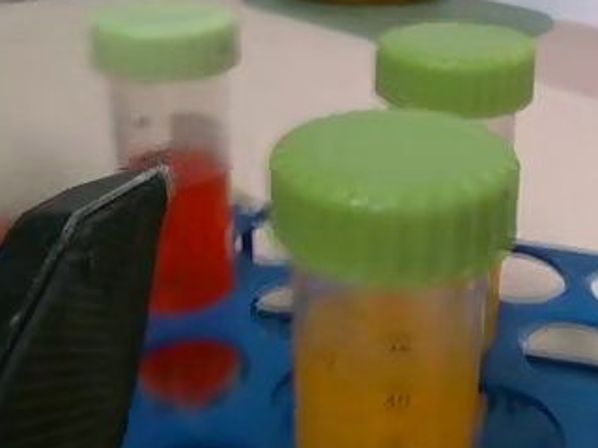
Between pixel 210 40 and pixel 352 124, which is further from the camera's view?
pixel 210 40

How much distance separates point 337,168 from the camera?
98 millimetres

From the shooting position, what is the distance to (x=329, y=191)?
3.76 inches

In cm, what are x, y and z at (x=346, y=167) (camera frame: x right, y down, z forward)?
(0.7, -0.8, 9.9)

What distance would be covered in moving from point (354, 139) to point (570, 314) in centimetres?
11.1

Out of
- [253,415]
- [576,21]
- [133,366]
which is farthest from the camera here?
[576,21]

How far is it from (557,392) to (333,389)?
0.073 metres

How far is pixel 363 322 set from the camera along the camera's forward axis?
10.3 centimetres

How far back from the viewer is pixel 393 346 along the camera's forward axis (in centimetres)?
10.4

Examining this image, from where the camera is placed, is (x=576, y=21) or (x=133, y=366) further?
(x=576, y=21)

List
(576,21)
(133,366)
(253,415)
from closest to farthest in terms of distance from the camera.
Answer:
(133,366) < (253,415) < (576,21)

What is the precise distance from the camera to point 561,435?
0.497ft

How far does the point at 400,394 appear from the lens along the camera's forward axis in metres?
0.108

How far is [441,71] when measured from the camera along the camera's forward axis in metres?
0.148

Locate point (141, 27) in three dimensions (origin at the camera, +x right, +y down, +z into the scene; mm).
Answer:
(-36, -45, 168)

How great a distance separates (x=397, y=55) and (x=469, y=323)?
0.069 m

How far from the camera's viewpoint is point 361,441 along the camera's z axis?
11.3 cm

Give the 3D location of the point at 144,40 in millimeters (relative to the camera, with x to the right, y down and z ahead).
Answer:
(-35, -42, 167)

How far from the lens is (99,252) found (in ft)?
0.253
